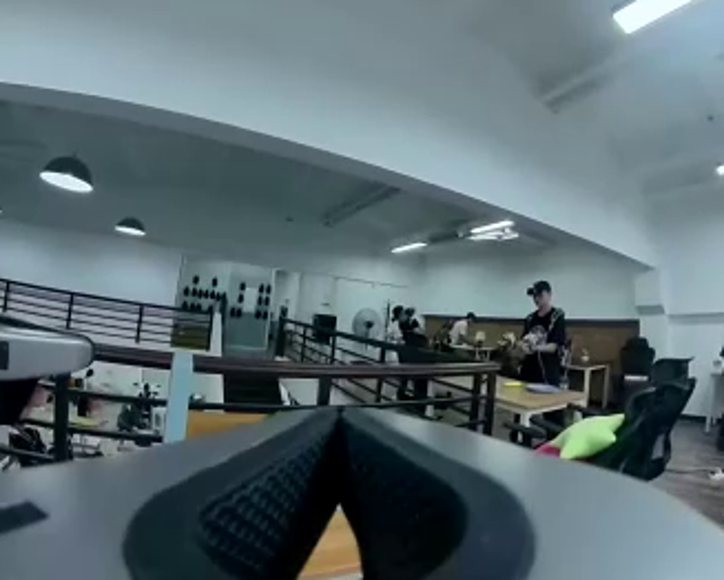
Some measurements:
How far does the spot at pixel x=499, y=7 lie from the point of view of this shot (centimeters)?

194.6 cm

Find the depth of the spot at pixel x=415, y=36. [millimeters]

2063 mm

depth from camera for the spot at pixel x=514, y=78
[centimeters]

257.4 cm

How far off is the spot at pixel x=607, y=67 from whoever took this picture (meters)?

2.097 m

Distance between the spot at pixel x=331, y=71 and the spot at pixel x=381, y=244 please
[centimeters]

510.9 cm

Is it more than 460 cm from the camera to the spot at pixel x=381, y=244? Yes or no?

yes

